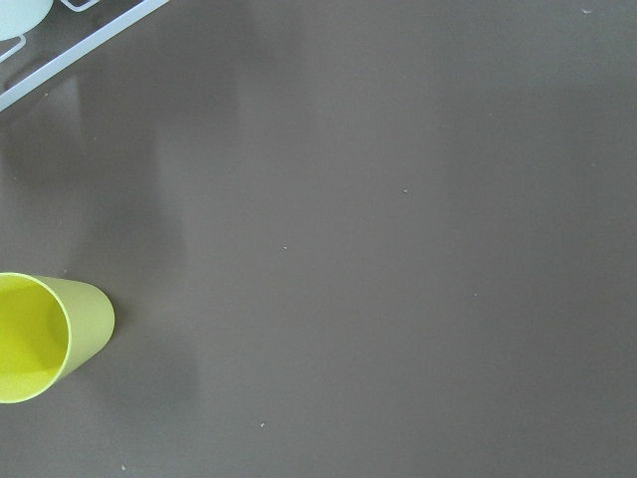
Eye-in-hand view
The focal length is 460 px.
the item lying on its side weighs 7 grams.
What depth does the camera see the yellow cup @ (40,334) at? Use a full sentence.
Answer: The estimated depth of the yellow cup @ (40,334) from the camera is 33.1 centimetres.
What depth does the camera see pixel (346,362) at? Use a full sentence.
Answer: The camera is separated from pixel (346,362) by 34.3 centimetres.
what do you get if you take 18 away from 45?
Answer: 45 minus 18 is 27.
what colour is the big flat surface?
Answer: dark grey
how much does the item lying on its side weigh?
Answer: it weighs 7 grams.
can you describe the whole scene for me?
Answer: a yellow cup is lying on its side at the left of a mostly empty grey surface. part of a white frame and a pale rounded object show in the top left corner. there are a few tiny light specks scattered around.
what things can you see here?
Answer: a yellow cup, part of a white frame, a pale rounded object
